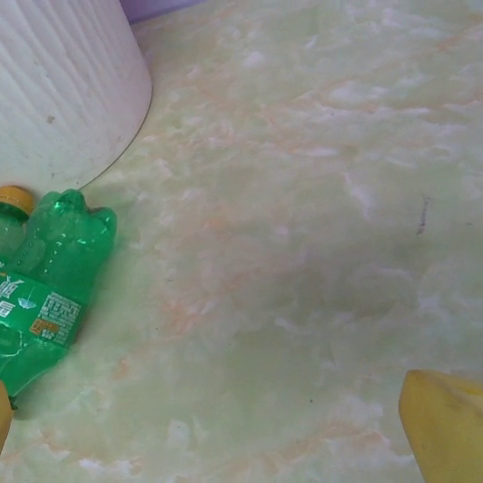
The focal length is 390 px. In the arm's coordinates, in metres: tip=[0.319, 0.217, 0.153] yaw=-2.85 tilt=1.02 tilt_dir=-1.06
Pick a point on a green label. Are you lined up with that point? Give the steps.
Green label: pixel (24, 304)
Spot straight below the gripper: (293, 441)
Gap right in the image ≈ -0.141 m
Gap up in the image ≈ 0.075 m
Image right, in the arm's axes = (cos(yaw), sin(yaw)) = (cos(-2.85), sin(-2.85)) = (-0.958, -0.287)
Image up, in the arm's axes = (-sin(yaw), cos(yaw)) = (0.287, -0.958)
Move = gap right × image right + gap up × image up = -0.141 × (-0.958, -0.287) + 0.075 × (0.287, -0.958) = (0.157, -0.031) m
New position = tip + move = (0.319, 0.217) + (0.157, -0.031) = (0.476, 0.186) m
Distance to move = √(0.157² + (-0.031)²) = 0.160 m
Lined up (within 0.02 m)? 0.160 ≥ 0.02, so no
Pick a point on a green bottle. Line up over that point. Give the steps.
Green bottle: pixel (26, 326)
Spot straight below the gripper: (293, 441)
Gap right in the image ≈ -0.140 m
Gap up in the image ≈ 0.063 m
Image right, in the arm's axes = (cos(yaw), sin(yaw)) = (cos(-2.85), sin(-2.85)) = (-0.958, -0.287)
Image up, in the arm's axes = (-sin(yaw), cos(yaw)) = (0.287, -0.958)
Move = gap right × image right + gap up × image up = -0.140 × (-0.958, -0.287) + 0.063 × (0.287, -0.958) = (0.152, -0.020) m
New position = tip + move = (0.319, 0.217) + (0.152, -0.020) = (0.471, 0.197) m
Distance to move = √(0.152² + (-0.020)²) = 0.153 m
Lined up to begin with (within 0.02 m)? 0.153 ≥ 0.02, so no
